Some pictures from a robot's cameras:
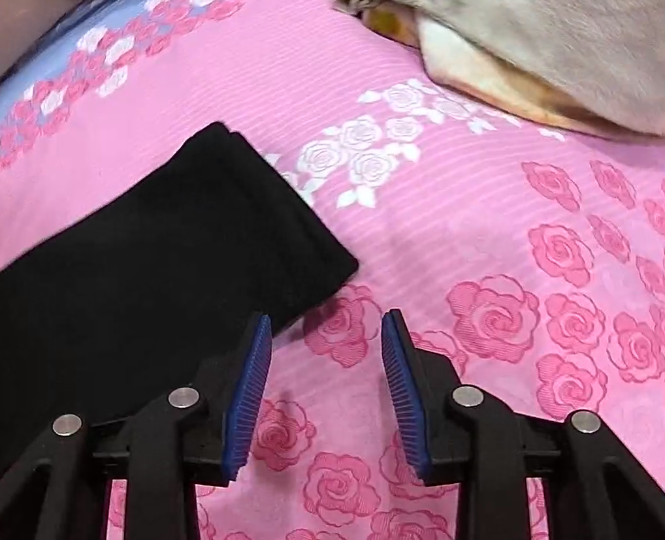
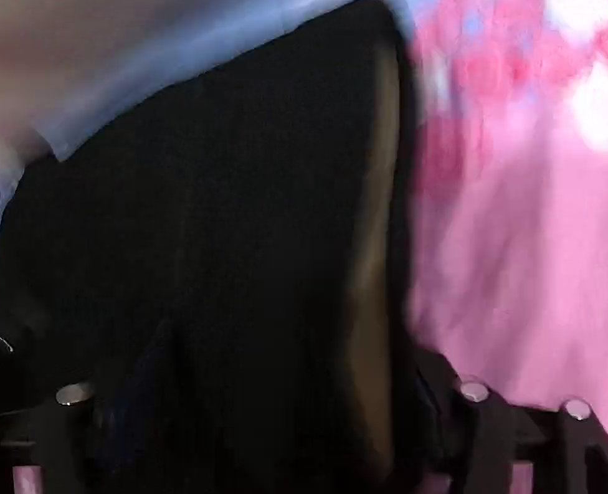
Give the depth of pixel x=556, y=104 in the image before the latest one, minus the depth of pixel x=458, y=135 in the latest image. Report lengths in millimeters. 79 mm
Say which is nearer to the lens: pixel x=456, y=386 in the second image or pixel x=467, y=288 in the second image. Pixel x=456, y=386 in the second image
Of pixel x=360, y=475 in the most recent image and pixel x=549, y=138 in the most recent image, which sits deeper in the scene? Pixel x=549, y=138 in the most recent image
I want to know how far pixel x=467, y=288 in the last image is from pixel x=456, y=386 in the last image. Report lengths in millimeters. 40 mm
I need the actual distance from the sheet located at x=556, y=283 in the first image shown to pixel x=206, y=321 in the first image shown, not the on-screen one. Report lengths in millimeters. 172 mm
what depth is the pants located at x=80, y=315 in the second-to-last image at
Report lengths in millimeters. 203 mm
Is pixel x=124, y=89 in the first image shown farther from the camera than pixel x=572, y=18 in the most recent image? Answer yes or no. Yes
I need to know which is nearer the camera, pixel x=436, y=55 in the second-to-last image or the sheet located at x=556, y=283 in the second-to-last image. The sheet located at x=556, y=283 in the second-to-last image
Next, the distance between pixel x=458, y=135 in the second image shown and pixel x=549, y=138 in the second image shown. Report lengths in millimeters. 36 mm
